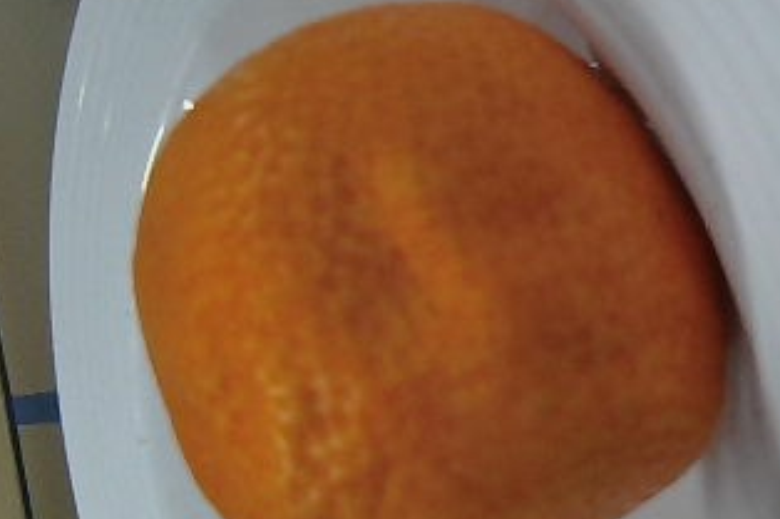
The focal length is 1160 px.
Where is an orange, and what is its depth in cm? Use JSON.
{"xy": [428, 284], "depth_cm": 11.9}
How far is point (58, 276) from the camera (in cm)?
25.2
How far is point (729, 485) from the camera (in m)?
0.158
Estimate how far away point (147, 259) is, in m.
0.135
